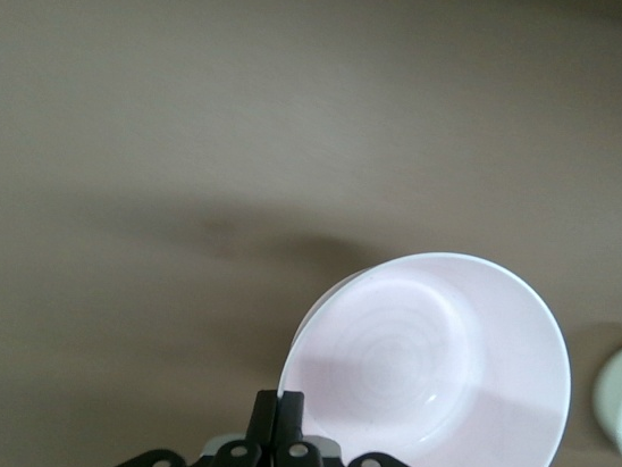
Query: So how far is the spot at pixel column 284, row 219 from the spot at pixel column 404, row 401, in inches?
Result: 6.8 in.
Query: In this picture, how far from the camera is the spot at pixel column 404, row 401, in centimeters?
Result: 19.8 cm.
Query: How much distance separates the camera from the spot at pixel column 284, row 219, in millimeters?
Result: 334 mm.
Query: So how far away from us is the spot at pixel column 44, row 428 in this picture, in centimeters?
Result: 35.0 cm.
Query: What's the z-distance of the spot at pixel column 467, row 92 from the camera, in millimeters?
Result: 329 mm.
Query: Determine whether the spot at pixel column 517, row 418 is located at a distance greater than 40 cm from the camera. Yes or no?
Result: No.
